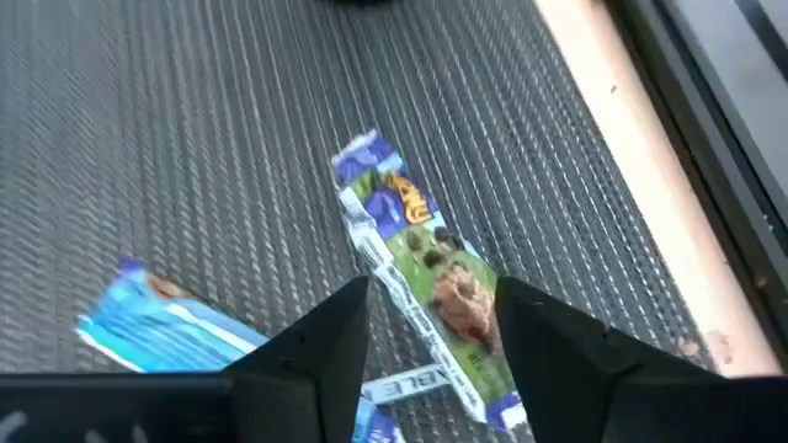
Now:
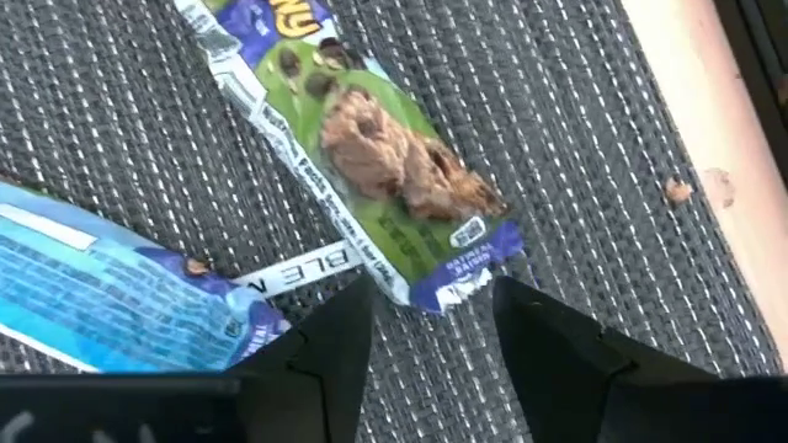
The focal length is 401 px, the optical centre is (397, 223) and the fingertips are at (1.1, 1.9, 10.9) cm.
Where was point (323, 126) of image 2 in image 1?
[433, 286]
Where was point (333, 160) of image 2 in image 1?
[438, 311]
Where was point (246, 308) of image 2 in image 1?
[364, 414]
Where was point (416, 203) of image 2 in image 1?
[496, 347]
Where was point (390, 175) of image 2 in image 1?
[479, 325]
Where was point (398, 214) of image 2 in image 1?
[483, 354]
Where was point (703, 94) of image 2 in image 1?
[701, 273]
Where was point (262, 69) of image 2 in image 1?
[394, 243]
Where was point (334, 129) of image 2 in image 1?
[441, 289]
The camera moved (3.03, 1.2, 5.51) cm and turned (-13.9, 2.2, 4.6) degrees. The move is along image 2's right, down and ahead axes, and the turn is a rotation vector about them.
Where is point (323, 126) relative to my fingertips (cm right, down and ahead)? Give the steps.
In image 1: (433, 286)
Lens distortion: small
Corrected for the turn = (433, 286) rotated by (13.9, -2.2, -4.6) degrees = (418, 186)
Disparity in x = 418 - 323 = 95 px
Pixels from centre = 418 - 397 = 21 px
Depth = (focal length * move right - pixels from centre * move ahead) / disparity = (401 * 3.03 - 21 * 5.51) / 95 = (1215.03 - 115.71) / 95 = 1099.32 / 95 = 11.6 cm
Right of the camera = (x - centre x) * depth / focal length = (323 - 397) * 11.6 / 401 = -2.1 cm
Down from the camera = (y - centre y) * depth / focal length = (126 - 223) * 11.6 / 401 = -2.8 cm
Offset = (right, down, depth) - fingertips = (-2.1, -2.8, 11.6) - (1.1, 1.9, 10.9) = (-3.2, -4.7, 0.7) cm
Would the fingertips close on that exact spot? no
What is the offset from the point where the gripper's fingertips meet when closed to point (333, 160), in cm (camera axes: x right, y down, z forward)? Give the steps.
In image 1: (438, 311)
Lens distortion: small
Corrected for the turn = (438, 311) rotated by (13.9, -2.2, -4.6) degrees = (425, 209)
Disparity in x = 425 - 333 = 92 px
Pixels from centre = 425 - 397 = 28 px
Depth = (focal length * move right - pixels from centre * move ahead) / disparity = (401 * 3.03 - 28 * 5.51) / 92 = (1215.03 - 154.28) / 92 = 1060.75 / 92 = 11.5 cm
Right of the camera = (x - centre x) * depth / focal length = (333 - 397) * 11.5 / 401 = -1.8 cm
Down from the camera = (y - centre y) * depth / focal length = (160 - 223) * 11.5 / 401 = -1.8 cm
Offset = (right, down, depth) - fingertips = (-1.8, -1.8, 11.5) - (1.1, 1.9, 10.9) = (-2.9, -3.7, 0.6) cm
Would the fingertips close on that exact spot? no
